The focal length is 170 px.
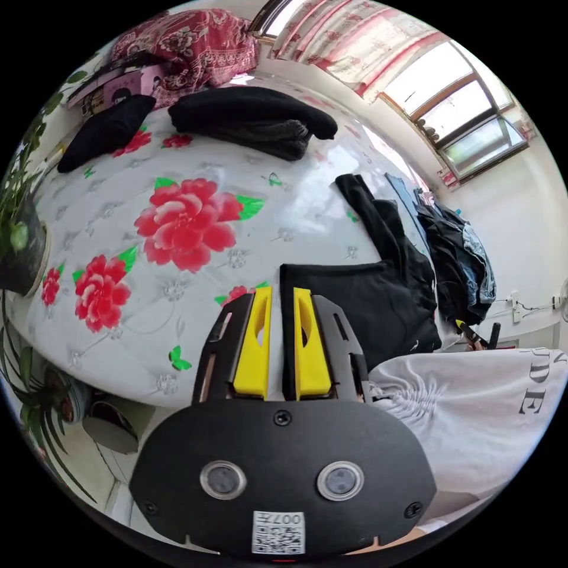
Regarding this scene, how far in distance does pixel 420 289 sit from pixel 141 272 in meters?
0.88

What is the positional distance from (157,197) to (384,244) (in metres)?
0.66

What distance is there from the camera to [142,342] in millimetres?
207

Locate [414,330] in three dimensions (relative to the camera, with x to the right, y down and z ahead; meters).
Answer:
(0.429, 0.141, 0.446)

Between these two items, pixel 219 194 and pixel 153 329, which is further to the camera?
pixel 219 194

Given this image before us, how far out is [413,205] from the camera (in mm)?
853

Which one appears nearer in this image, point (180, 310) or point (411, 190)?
point (180, 310)

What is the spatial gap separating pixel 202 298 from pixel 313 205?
1.235 feet

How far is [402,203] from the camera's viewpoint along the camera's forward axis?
29.82 inches

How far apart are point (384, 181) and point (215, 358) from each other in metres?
1.11

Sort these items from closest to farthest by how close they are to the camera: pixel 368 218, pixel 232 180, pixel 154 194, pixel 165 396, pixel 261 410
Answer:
pixel 261 410 → pixel 165 396 → pixel 154 194 → pixel 232 180 → pixel 368 218

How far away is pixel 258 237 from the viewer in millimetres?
341

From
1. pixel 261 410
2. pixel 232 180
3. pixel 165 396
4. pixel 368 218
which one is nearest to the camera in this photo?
pixel 261 410

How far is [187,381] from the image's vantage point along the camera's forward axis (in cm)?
22.2

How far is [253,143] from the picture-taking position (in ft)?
1.26

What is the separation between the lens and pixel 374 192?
2.070 feet

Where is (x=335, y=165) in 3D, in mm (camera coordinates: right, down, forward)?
(206, -506, 560)

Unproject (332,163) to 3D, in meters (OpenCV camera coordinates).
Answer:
(0.191, -0.513, 0.555)

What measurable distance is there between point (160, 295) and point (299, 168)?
20.77 inches

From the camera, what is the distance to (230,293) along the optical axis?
293 mm

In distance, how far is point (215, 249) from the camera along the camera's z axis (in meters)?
0.30

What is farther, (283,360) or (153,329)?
(283,360)

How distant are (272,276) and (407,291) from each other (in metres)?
0.47
